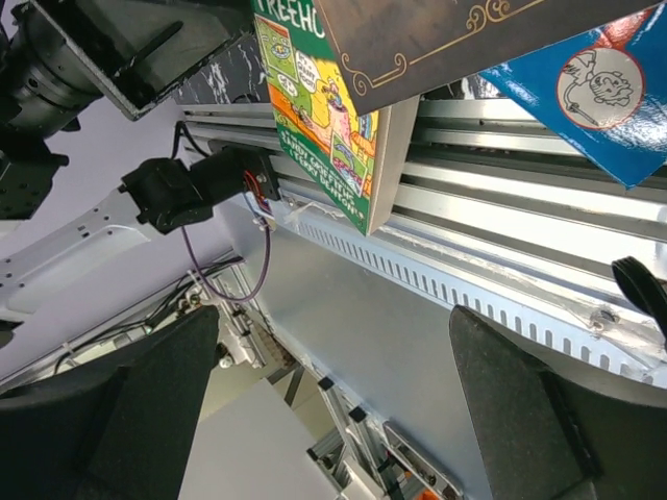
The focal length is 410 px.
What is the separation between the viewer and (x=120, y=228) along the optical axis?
18.60 inches

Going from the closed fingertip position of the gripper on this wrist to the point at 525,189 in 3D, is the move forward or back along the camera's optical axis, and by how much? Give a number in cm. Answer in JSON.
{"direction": "forward", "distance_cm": 7.3}

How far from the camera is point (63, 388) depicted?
0.072 metres

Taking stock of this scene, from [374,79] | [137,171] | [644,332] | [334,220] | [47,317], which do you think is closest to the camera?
[374,79]

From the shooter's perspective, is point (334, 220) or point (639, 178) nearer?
point (639, 178)

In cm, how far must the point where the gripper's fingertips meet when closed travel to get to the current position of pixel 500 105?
14.3

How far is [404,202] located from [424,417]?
317mm

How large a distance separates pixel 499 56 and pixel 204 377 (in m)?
0.129

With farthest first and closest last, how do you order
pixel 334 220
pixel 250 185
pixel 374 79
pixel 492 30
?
pixel 250 185 → pixel 334 220 → pixel 374 79 → pixel 492 30

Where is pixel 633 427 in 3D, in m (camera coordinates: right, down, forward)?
(0.042, 0.024, 0.057)

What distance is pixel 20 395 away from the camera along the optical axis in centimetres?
6.6

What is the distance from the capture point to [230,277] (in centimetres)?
114.7

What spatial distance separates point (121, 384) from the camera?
83 millimetres

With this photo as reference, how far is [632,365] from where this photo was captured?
0.723ft

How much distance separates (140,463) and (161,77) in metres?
0.212

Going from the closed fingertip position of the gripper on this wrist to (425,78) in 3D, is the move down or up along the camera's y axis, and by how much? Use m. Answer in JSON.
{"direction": "up", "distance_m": 0.074}

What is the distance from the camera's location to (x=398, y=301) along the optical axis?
16.05 inches

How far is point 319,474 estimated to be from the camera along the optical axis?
93.30 inches

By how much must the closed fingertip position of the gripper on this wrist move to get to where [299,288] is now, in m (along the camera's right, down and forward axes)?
(-0.060, 0.035, 0.518)

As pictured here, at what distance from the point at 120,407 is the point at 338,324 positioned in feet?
1.718

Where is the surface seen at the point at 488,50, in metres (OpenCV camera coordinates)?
(0.039, -0.053, 0.106)

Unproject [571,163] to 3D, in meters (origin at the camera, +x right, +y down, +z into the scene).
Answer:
(0.118, -0.046, 0.204)

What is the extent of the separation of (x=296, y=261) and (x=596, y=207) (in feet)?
1.490

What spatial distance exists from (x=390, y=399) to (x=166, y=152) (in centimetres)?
62.5

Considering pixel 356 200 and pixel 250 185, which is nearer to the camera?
pixel 356 200

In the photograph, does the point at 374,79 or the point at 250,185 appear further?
the point at 250,185

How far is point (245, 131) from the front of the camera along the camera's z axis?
0.509m
